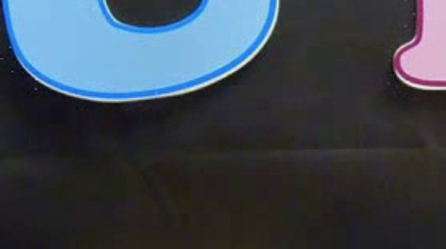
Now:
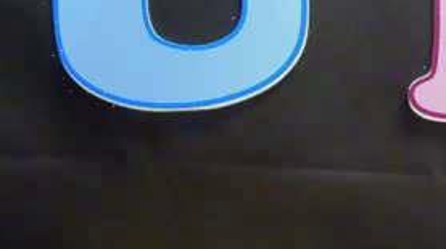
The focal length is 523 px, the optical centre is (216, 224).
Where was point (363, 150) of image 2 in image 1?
[349, 126]
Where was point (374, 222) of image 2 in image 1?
[368, 202]
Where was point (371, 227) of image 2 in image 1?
[365, 207]
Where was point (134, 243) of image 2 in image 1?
[116, 241]
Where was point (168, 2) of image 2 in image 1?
out of view
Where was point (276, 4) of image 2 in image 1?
out of view
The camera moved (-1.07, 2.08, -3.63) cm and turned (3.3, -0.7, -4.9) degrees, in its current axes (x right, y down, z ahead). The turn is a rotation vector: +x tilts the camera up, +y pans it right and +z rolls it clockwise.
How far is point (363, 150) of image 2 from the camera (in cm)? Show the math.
Same point in image 1: (349, 126)
Lens distortion: too large to triangulate
Estimated depth: about 54.1 cm
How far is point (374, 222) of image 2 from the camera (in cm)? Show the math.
Same point in image 1: (368, 202)
Lens distortion: too large to triangulate
Estimated depth: about 57.1 cm
